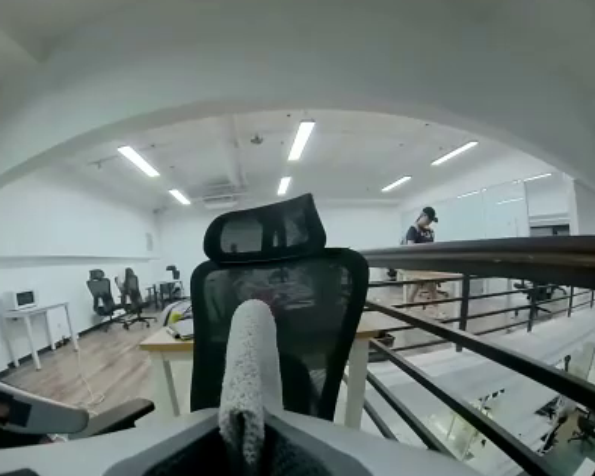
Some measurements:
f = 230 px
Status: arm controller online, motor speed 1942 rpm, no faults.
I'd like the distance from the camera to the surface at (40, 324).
6 ft
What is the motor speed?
The motor speed is 1942 rpm.
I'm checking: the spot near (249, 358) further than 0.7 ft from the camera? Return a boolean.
false
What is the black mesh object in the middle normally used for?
Sitting on
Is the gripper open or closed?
It looks closed
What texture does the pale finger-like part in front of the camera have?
Rough and bumpy
